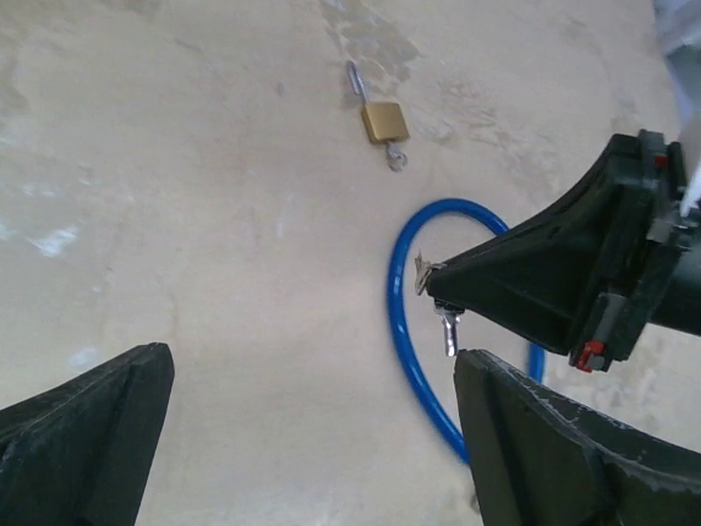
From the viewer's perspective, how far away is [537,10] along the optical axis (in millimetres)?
608

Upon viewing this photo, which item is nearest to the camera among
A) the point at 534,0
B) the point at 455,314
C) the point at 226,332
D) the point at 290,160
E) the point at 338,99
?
the point at 455,314

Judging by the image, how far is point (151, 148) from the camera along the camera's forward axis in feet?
1.091

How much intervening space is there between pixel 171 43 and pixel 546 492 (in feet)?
1.185

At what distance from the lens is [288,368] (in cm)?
35.2

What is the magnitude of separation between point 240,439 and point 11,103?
0.783ft

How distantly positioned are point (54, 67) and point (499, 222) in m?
0.366

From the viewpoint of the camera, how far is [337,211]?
1.313ft

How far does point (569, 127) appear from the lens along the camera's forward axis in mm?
594

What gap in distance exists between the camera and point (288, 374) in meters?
0.351

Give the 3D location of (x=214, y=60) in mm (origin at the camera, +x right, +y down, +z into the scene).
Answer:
(-96, -143, 370)

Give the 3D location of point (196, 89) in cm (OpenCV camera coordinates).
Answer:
(-10.6, -11.8, 35.8)

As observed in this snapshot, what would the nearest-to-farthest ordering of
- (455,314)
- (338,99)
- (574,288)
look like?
(574,288)
(455,314)
(338,99)

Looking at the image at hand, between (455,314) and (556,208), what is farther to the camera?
(455,314)

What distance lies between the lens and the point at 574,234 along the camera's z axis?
0.237 metres

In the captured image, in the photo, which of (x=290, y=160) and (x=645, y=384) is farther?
(x=645, y=384)

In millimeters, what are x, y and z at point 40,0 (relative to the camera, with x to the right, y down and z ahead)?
(-188, -159, 314)

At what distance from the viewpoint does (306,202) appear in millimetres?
387

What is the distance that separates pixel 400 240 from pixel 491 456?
30.8 cm

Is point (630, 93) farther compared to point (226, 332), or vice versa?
point (630, 93)

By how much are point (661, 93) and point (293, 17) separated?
1.886 feet

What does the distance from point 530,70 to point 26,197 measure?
503mm

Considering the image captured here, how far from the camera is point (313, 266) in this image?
1.245 feet
